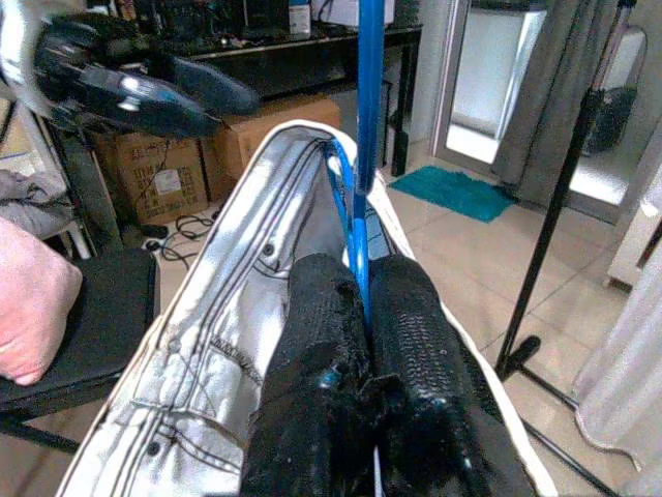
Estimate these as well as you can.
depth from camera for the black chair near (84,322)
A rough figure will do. Looks like 78 centimeters.
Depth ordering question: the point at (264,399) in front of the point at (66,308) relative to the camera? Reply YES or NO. YES.
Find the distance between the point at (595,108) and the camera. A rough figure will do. It's about 71 centimeters away.
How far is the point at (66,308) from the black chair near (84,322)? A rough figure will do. 4 centimeters or so.
